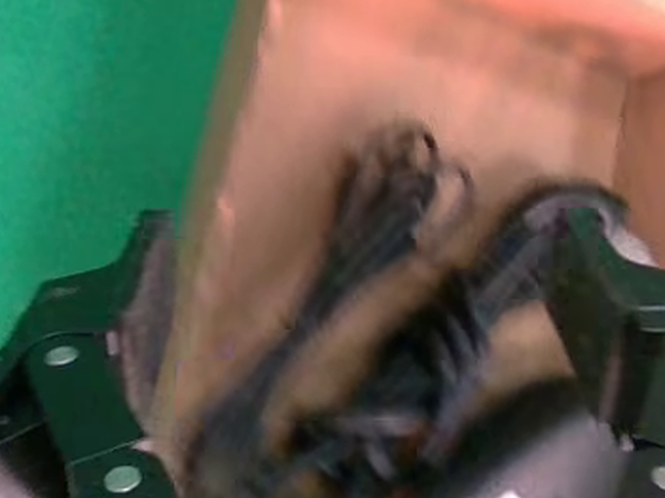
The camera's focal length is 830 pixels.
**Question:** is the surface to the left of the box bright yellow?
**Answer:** no, it's green

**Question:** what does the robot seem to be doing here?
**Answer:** it seems to be reaching into a box of dark, cable-like items, maybe to pick one up or put one in.

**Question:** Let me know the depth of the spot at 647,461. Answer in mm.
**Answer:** 93

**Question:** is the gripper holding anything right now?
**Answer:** its jaws are wide open and nothing looks clamped between them, though the right one may be touching a dark bundle.

